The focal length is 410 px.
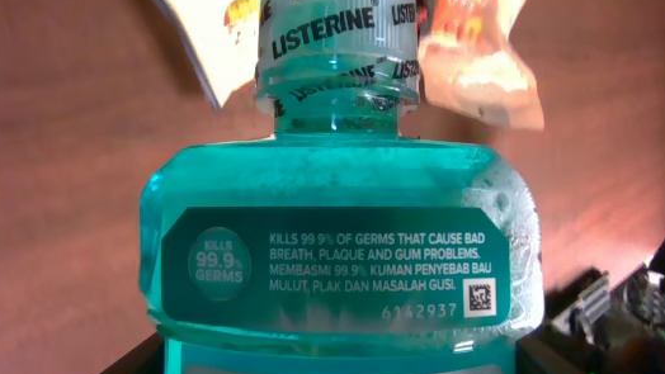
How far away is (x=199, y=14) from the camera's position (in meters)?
0.247

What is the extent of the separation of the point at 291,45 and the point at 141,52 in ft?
0.705

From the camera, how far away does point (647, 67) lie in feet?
2.158

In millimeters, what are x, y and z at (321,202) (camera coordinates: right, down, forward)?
(-2, 2, 65)

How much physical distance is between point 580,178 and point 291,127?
0.608 meters

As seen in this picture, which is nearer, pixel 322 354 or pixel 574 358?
pixel 322 354

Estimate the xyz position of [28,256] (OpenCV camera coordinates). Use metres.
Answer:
(-0.171, 0.039, 0.232)

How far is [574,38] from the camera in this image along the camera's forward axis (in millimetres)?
524

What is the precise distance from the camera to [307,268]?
6.4 centimetres

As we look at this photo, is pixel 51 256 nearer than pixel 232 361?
No

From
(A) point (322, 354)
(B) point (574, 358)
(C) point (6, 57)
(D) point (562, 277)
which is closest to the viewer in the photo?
(A) point (322, 354)

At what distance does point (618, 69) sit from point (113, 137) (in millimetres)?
675

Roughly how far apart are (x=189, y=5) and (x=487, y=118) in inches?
11.09

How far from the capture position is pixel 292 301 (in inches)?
2.49

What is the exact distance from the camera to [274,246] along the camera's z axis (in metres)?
0.064

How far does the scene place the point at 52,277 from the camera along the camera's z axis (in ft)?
0.787

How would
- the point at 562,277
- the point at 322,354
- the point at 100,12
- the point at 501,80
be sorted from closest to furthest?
1. the point at 322,354
2. the point at 100,12
3. the point at 501,80
4. the point at 562,277

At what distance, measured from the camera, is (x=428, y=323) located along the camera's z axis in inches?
2.51

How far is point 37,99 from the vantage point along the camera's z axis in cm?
22.8

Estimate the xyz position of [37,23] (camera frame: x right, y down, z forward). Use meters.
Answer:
(-0.159, -0.088, 0.225)

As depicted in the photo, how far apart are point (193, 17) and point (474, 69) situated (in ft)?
0.830

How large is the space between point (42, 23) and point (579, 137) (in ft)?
1.963

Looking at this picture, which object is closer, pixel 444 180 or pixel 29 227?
pixel 444 180
